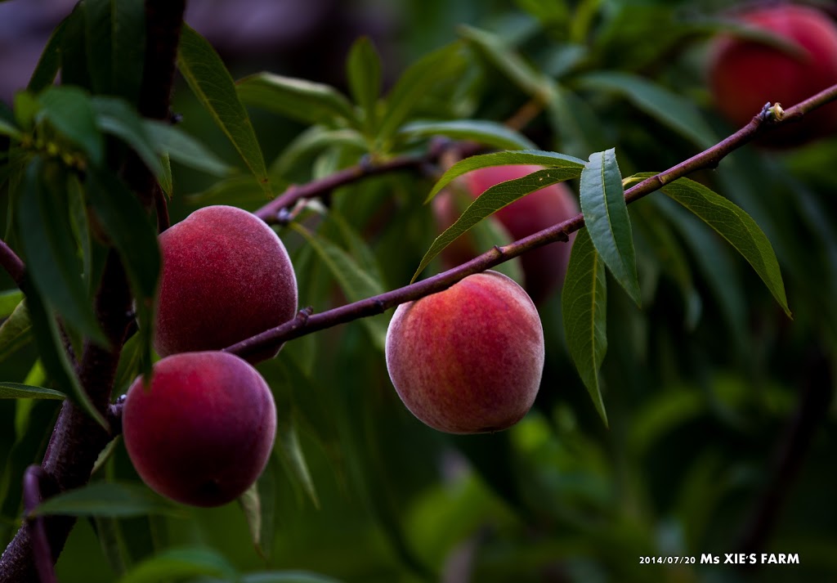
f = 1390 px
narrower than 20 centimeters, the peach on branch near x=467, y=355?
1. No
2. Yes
2

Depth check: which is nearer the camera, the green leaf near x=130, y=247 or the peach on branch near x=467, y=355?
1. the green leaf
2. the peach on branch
1

